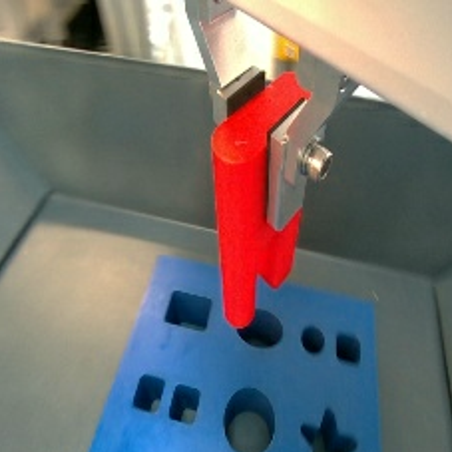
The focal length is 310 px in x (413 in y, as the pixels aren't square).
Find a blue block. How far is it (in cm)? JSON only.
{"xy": [200, 413], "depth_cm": 26.3}
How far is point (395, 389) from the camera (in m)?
0.327
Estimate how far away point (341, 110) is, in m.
0.326
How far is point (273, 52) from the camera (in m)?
0.368
